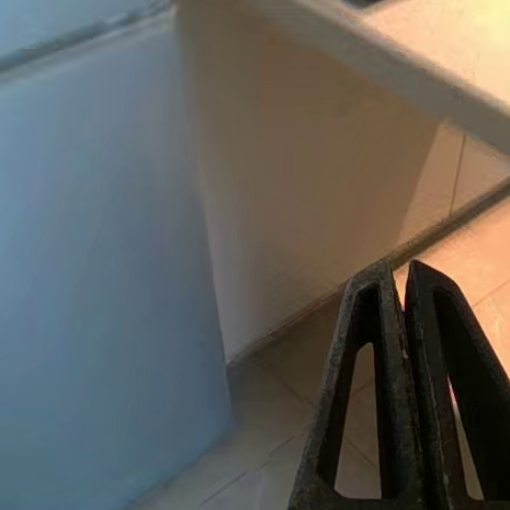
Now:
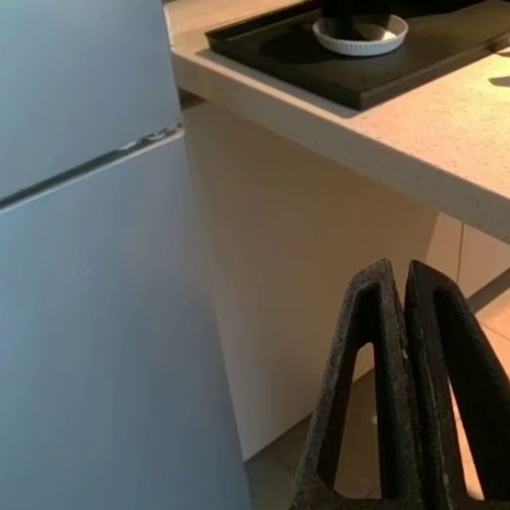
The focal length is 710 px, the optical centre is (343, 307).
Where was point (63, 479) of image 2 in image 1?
[40, 374]
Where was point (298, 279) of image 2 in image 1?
[292, 178]
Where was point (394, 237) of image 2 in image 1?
[393, 146]
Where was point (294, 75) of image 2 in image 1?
out of view
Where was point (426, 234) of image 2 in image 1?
[426, 141]
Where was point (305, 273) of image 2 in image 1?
[299, 172]
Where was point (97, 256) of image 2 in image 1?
[77, 145]
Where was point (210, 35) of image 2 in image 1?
out of view
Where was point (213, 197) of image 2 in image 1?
[205, 86]
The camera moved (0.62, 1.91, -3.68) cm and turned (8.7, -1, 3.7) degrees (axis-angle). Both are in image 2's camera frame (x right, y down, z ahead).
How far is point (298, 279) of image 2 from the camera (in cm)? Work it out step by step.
In image 1: (292, 178)
Lens distortion: small
Without the rotation = (292, 178) rotated by (-8.7, 1, -3.7) degrees = (301, 290)
Disparity in y = 290 − 279 = 11 px
Pixels from centre = 290 − 307 = -17 px
Depth = (focal length × move down − pixels from centre × move ahead) / disparity = (710 × 1.91 − (-17) × (-3.68)) / 11 = (1356.1 − 62.56) / 11 = 1293.54 / 11 = 117.6 cm
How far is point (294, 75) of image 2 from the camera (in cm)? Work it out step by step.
In image 1: out of view, so can't triangulate
Depth ≈ 71.8 cm
